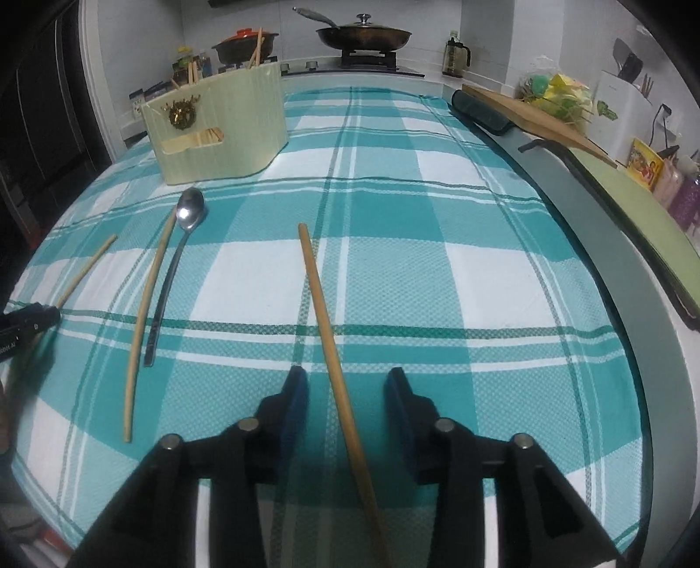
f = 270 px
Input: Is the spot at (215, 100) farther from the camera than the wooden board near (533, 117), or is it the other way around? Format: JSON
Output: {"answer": "wooden board near (533, 117)"}
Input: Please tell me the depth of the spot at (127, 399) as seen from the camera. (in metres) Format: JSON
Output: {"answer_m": 0.118}
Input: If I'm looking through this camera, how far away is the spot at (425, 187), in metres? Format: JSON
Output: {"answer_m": 0.240}
